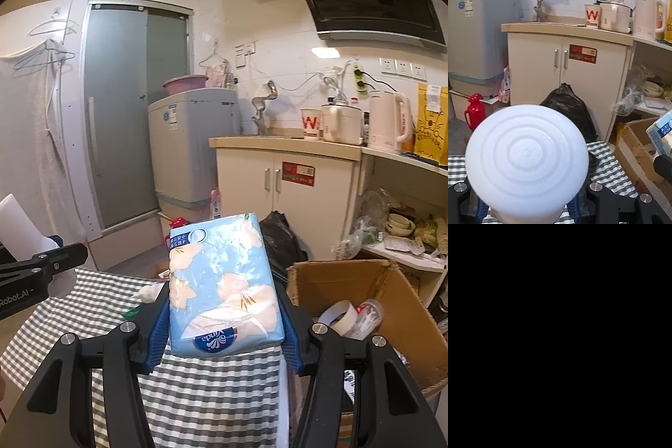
Camera-to-red flask at pixel [474, 111] range (m)?
About 1.01 m

From the camera's viewpoint, is the surface at [483, 68] closer in than the white plastic bottle at pixel [527, 162]? (yes/no)
No

From the surface at [639, 40], how far is the white plastic bottle at pixel [527, 162] (m)?
About 0.87 m

If you measured straight from the surface at [556, 26] to the red flask at pixel [474, 111] with a ruler, what would you get (m)?
About 0.71 m

In the actual world, the surface at [612, 56] is how far from the surface at [537, 80] (m)?
About 0.46 m

distance camera the surface at [537, 80]
Measure in m.
About 1.03 m

Report the point-to-point distance between the surface at [483, 68] and the surface at [524, 133]. Measure in m.
About 1.08 m

